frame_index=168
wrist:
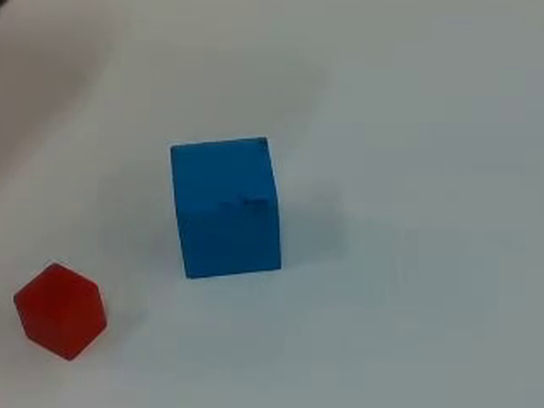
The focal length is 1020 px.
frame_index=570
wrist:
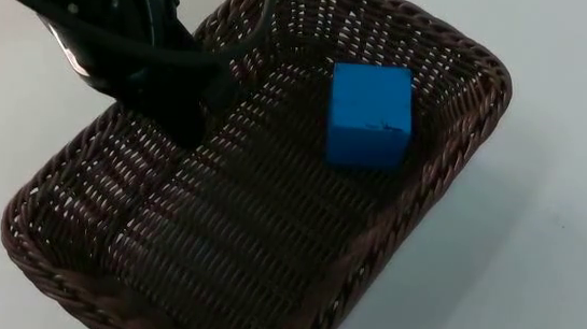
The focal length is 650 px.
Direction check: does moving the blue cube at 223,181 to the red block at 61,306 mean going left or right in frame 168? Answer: left
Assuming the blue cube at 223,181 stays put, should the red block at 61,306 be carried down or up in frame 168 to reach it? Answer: up
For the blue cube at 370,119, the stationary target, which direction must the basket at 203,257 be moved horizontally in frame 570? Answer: right
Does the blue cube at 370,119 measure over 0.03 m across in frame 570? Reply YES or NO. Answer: YES
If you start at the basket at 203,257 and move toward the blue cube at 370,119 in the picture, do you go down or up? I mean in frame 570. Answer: up
